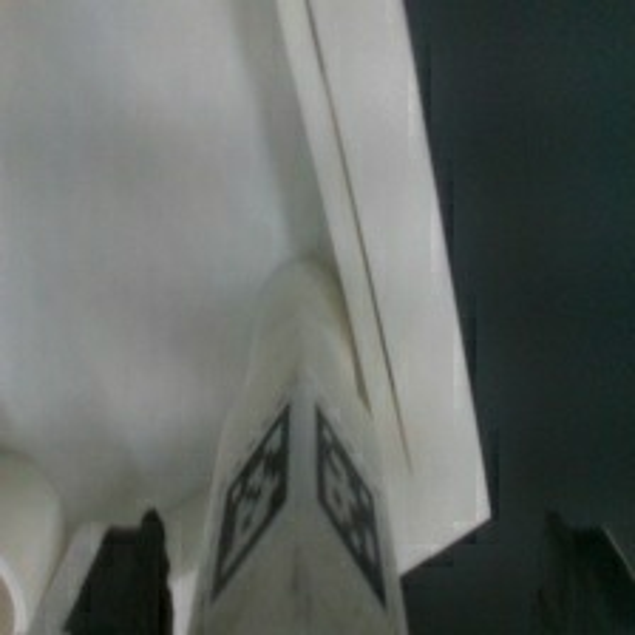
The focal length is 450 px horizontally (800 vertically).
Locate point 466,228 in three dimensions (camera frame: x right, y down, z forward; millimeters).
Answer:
(48, -16, 148)

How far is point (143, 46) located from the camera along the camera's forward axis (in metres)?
0.129

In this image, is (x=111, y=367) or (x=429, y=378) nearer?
(x=429, y=378)

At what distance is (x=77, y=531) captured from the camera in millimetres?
166

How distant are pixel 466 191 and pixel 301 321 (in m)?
0.063

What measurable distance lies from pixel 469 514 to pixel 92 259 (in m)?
0.127

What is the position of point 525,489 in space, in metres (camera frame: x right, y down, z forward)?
(0.079, 0.038, 0.174)

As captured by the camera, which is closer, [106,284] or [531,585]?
[106,284]

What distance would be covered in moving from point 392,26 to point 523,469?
115 millimetres

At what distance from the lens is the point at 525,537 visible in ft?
0.588

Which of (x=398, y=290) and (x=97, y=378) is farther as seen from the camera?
(x=97, y=378)

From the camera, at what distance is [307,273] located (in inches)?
5.40

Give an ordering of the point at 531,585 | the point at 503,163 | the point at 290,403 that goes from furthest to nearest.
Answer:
1. the point at 531,585
2. the point at 503,163
3. the point at 290,403

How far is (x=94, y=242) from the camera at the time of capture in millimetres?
141

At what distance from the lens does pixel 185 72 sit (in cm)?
13.1

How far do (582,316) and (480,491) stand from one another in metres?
0.055

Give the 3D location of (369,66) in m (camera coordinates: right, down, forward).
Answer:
(0.011, -0.033, 0.107)

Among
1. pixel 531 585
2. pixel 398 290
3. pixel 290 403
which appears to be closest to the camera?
pixel 290 403

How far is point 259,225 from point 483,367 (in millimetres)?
84

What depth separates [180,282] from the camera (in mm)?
145

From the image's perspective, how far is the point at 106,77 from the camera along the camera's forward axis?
0.130 m

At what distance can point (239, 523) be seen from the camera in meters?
0.075

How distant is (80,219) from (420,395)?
0.354ft
